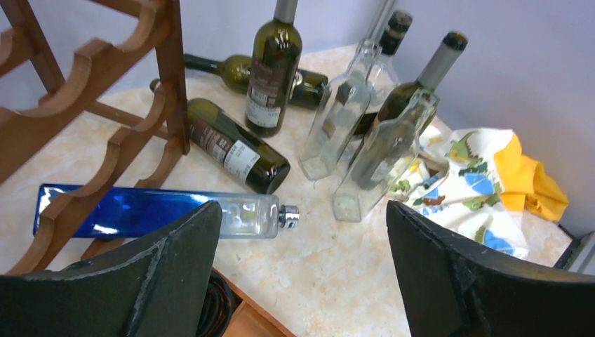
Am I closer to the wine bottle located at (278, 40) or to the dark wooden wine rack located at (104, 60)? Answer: dark wooden wine rack
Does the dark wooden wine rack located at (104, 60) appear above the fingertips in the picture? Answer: yes
